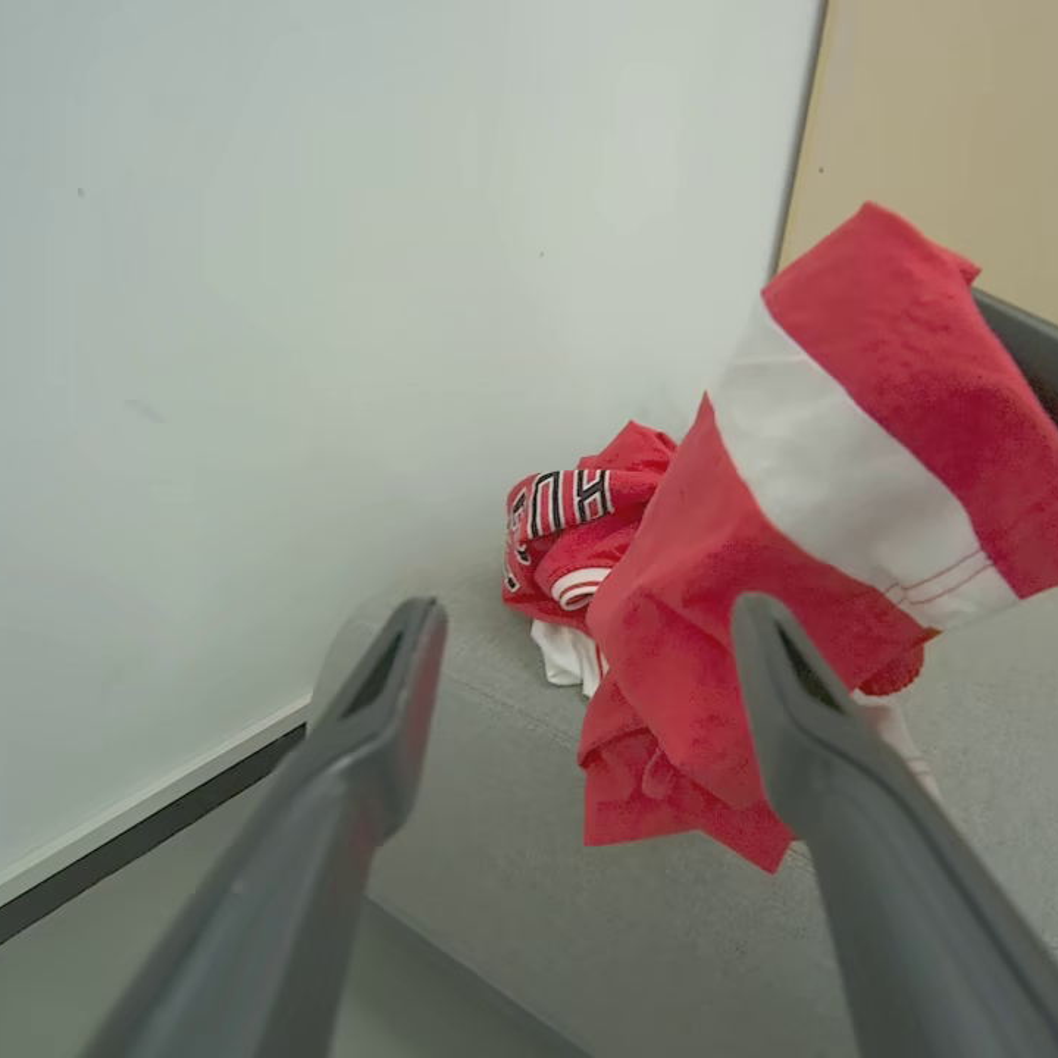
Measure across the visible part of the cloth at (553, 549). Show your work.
True size ≈ 12.4 cm
Endpoints: (523, 611), (604, 448)
Size in the image = √((604 − 523)² + (611 − 448)²) = 182 px
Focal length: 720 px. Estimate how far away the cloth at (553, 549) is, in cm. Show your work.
Depth = focal length × true size ÷ size in the image = 720 × 12.4 ÷ 182 = 49.1 cm
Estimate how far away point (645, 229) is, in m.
1.148
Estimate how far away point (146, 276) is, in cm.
55.4
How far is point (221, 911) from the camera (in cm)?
6.0
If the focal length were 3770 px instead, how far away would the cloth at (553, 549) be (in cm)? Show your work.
Depth = focal length × true size ÷ size in the image = 3770 × 12.4 ÷ 182 = 256.9 cm
